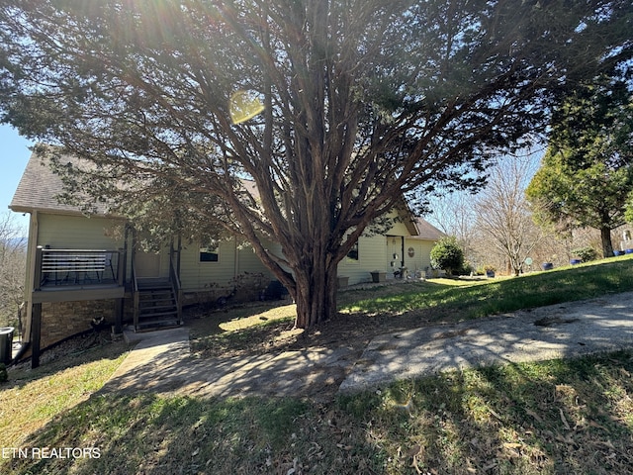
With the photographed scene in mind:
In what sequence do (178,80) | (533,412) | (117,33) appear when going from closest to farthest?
(533,412) → (117,33) → (178,80)

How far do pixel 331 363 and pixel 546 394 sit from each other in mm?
2331

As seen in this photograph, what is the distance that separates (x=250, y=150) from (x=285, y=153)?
2.71 feet

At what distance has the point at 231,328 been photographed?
945 centimetres

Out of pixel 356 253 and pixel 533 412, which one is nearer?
pixel 533 412

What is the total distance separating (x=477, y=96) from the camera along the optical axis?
5.68 metres

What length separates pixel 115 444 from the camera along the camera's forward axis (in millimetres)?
3410

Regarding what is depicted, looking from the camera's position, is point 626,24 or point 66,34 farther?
point 66,34

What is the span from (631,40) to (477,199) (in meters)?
14.4

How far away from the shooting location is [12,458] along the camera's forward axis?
3.56m

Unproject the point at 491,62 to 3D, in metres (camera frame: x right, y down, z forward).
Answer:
(2.69, -2.69, 5.06)

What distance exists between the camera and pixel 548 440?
221 centimetres

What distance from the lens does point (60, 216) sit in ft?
35.4

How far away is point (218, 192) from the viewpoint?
724 cm

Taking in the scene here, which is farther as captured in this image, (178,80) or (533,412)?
(178,80)

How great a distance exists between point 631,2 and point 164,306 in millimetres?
12565

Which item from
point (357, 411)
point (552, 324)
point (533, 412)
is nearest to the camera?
point (533, 412)

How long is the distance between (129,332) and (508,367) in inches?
395

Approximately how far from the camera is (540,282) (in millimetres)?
6629

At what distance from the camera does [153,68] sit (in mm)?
5594

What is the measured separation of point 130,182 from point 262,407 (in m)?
7.21

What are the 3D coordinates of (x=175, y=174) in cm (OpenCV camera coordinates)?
(-320, -143, 747)

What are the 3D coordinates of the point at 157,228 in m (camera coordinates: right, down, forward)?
(-4.78, -0.28, 9.91)
